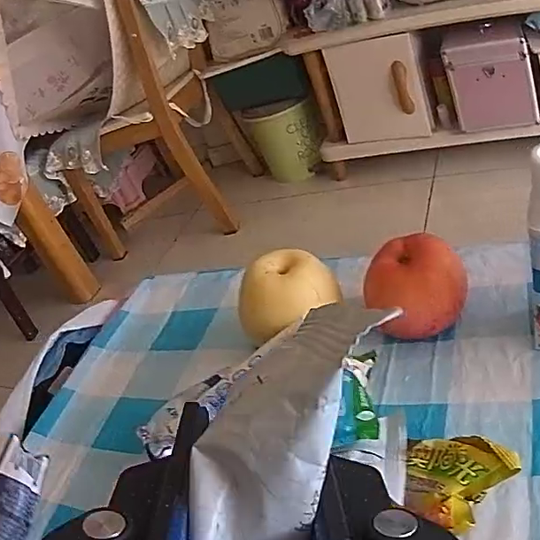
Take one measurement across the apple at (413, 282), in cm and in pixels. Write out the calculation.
Real span ~ 8.0 cm
Opposite edges: (387, 241), (444, 332)
Apparent span = sqrt((444 - 387)**2 + (332 - 241)**2) = 107 px
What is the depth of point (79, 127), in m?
1.565
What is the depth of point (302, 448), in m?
0.091
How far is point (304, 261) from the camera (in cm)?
41.6
